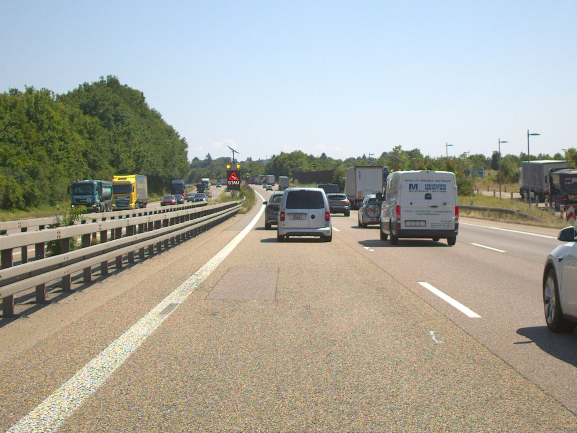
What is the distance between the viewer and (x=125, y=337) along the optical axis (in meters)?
13.2

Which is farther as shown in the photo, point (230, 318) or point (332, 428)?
point (230, 318)

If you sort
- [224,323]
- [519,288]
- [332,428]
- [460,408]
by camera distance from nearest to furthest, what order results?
[332,428] → [460,408] → [224,323] → [519,288]

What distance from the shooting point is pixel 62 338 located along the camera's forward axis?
13.0 meters

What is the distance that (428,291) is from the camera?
773 inches

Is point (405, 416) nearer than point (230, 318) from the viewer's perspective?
Yes

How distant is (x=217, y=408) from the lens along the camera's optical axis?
8.91 metres

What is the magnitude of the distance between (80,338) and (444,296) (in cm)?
750

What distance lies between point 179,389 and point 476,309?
7631 millimetres

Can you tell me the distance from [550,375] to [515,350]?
1.67 meters

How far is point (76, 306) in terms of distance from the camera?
17.0 m

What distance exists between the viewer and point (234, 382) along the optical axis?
1014 centimetres

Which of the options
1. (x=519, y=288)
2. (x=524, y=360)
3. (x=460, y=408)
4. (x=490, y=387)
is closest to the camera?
(x=460, y=408)

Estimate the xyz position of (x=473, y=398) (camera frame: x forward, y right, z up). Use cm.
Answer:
(947, 142, -138)

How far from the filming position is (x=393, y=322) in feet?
49.5

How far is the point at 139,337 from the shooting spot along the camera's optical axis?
1332cm

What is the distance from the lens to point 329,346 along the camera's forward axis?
12638mm

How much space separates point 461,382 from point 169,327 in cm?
494

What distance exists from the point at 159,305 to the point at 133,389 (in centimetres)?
720

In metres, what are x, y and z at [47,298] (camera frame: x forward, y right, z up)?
(17.65, -3.43, -1.17)

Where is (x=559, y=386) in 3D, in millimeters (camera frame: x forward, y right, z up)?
(10032, 2207, -1371)

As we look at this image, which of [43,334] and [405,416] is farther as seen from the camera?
[43,334]

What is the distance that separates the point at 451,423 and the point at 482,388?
1.45 metres
